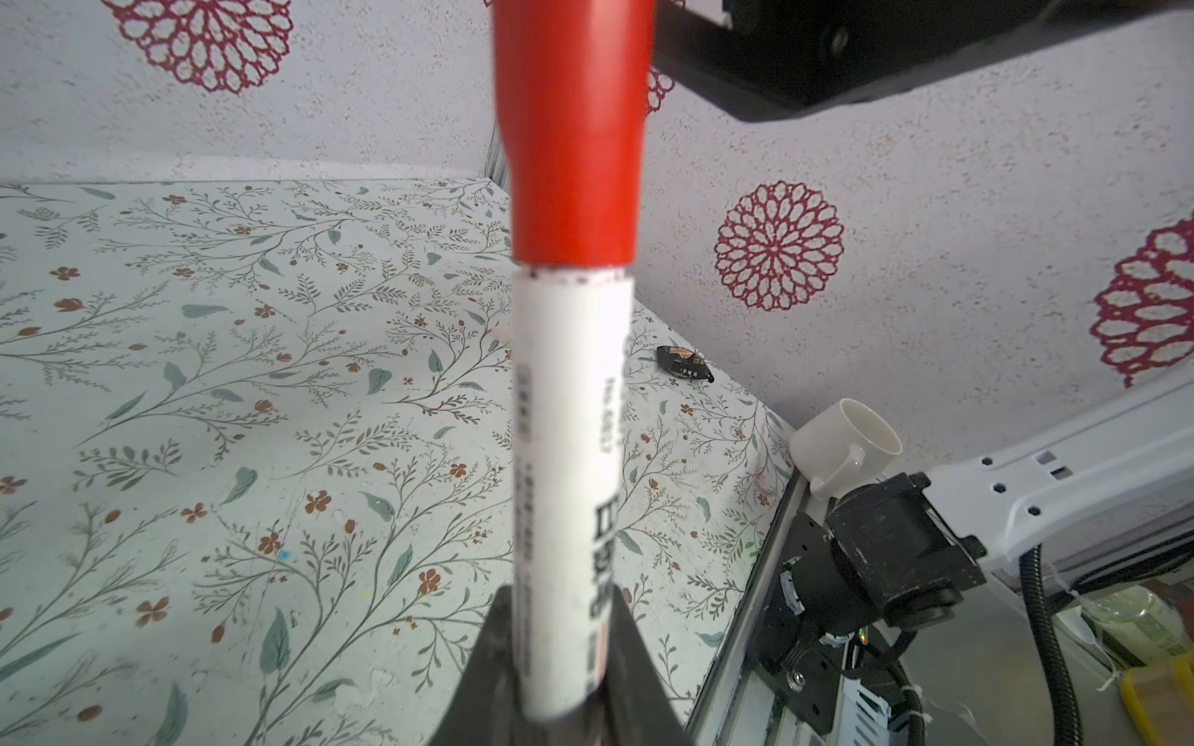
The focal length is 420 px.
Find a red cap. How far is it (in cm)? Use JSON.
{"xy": [569, 48], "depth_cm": 4.2}
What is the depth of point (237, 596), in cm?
24.7
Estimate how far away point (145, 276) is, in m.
0.38
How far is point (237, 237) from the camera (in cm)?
45.4
